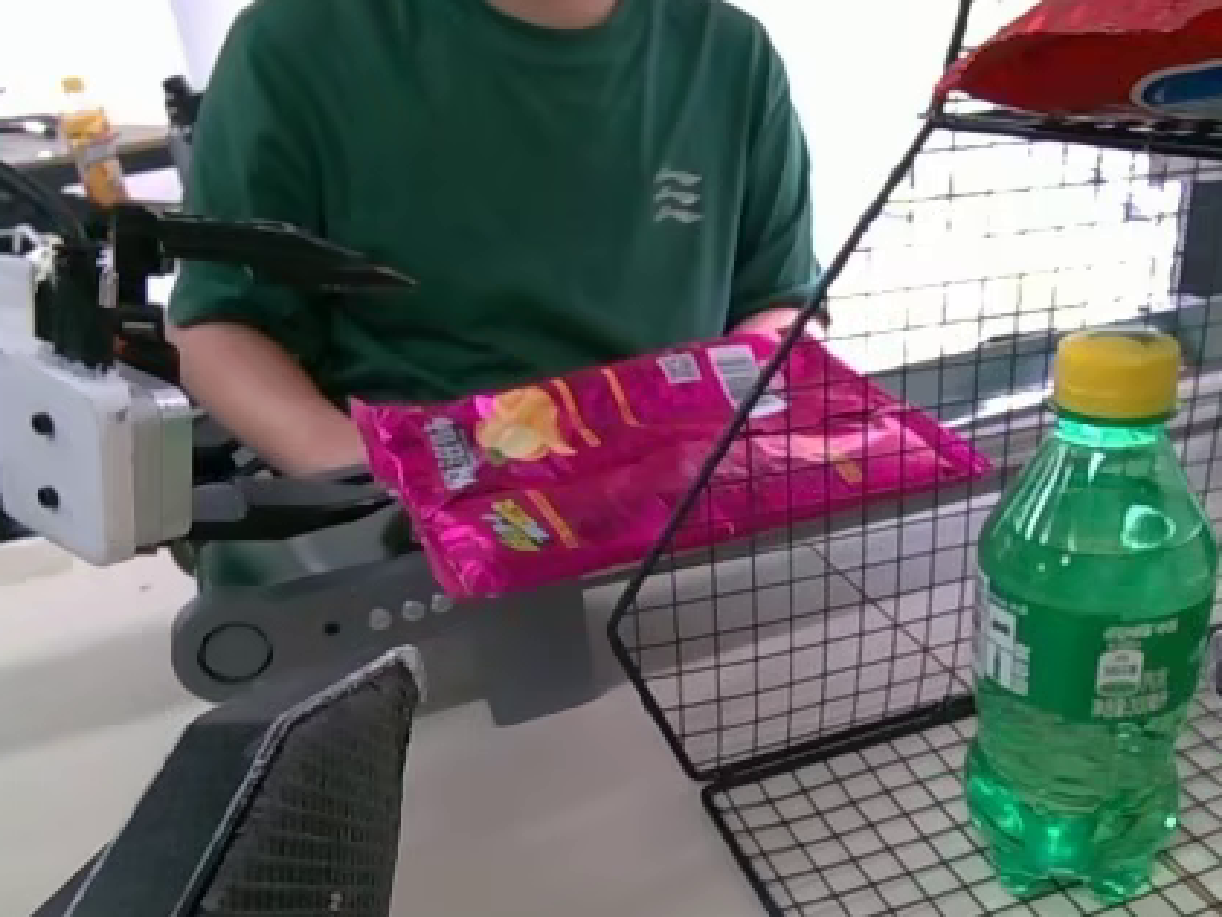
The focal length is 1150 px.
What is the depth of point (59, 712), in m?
0.474
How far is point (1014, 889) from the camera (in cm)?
33.7
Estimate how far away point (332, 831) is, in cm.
7.7
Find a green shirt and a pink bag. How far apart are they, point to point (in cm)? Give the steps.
Green shirt: pixel (590, 195), depth ≈ 84.1 cm
Pink bag: pixel (552, 480), depth ≈ 41.8 cm
Gap in the image plane ≈ 26.7 cm
Depth gap = 84.1 − 41.8 = 42.3 cm
Distance = √(gap in the image plane² + depth gap²) = √(26.7² + 42.3²) = 50.0 cm
